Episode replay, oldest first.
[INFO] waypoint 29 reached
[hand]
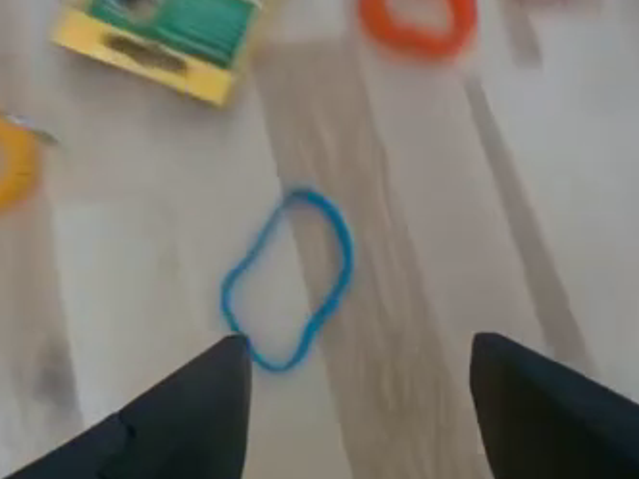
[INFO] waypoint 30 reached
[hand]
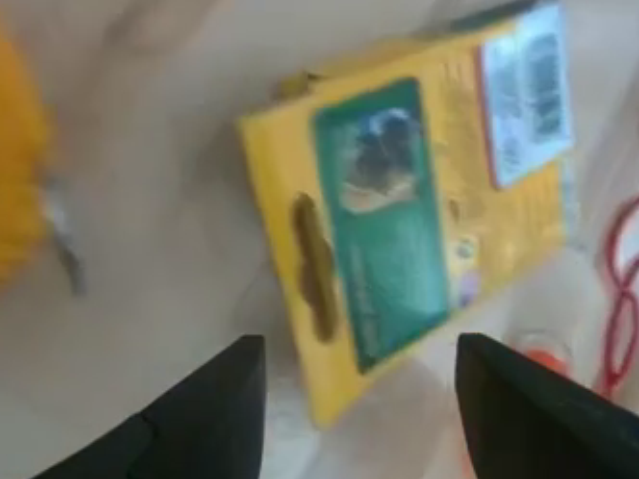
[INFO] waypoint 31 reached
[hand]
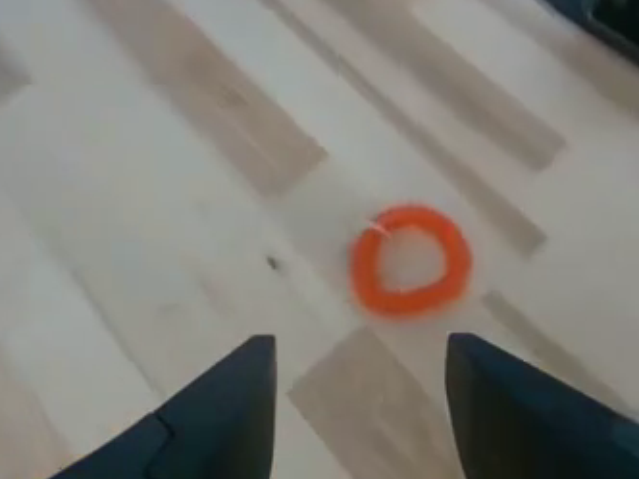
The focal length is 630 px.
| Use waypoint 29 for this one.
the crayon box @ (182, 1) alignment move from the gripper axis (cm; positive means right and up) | (-6, 6) |
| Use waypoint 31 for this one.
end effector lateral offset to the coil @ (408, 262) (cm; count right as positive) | 3 |
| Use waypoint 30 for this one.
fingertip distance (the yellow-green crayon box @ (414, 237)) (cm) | 5 |
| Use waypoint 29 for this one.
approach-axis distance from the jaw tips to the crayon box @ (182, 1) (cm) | 17 |
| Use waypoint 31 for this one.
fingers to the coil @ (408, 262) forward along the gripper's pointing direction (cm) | 17 |
